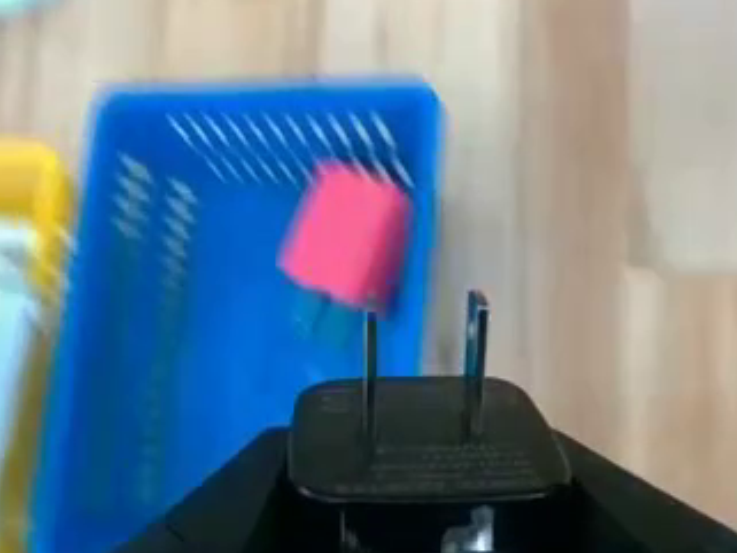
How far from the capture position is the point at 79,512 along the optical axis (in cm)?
22.7

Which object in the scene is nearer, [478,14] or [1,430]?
[1,430]

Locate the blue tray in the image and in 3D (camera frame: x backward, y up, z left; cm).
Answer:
(166,310), at (-27.0, -1.3, 7.4)

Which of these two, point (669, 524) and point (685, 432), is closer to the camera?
point (669, 524)

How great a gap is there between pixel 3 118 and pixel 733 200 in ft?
0.94

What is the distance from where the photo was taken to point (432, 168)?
206 millimetres

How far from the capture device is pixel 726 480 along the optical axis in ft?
0.71

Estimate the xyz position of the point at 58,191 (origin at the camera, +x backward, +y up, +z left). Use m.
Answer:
(-0.244, 0.027, 0.102)

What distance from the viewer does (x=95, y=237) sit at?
23.9 centimetres

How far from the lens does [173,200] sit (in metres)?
0.27

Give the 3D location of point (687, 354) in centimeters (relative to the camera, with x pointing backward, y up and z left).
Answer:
(-22.5, -2.4, -9.6)

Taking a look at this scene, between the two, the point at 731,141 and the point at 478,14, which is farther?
the point at 478,14

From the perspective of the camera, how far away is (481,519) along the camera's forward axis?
2.89 inches

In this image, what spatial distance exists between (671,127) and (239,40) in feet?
0.53

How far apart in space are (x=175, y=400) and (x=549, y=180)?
152mm

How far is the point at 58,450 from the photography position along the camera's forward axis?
22.2cm

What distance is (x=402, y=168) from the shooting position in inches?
9.12

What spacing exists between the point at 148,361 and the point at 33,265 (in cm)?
5.3
